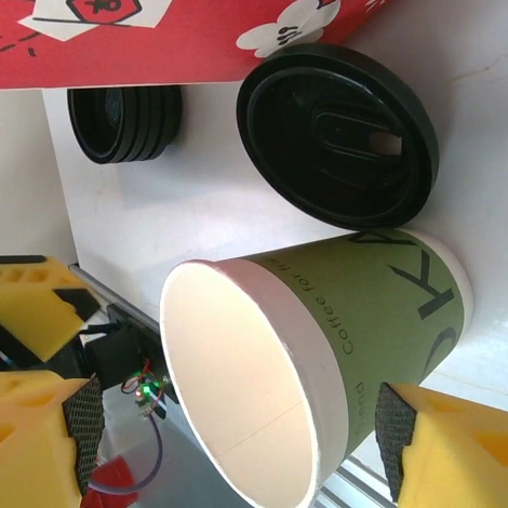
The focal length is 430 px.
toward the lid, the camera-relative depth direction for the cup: farther
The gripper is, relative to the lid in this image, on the left.
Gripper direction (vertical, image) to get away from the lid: down.
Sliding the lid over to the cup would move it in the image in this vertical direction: down.
